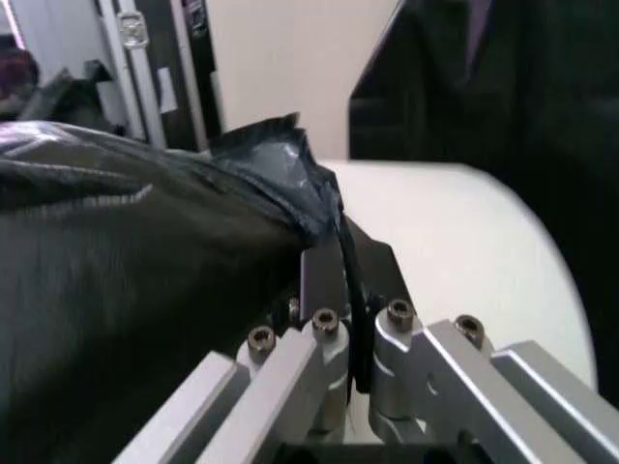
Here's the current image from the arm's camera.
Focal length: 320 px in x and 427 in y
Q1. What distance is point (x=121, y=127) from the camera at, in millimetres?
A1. 1029 millimetres

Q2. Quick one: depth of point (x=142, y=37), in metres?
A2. 0.996 metres

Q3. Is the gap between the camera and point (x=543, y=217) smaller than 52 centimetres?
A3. yes

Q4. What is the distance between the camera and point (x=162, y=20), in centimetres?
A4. 101.7 centimetres

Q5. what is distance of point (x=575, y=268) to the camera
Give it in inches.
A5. 9.5 inches

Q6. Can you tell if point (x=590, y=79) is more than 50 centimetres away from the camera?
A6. no

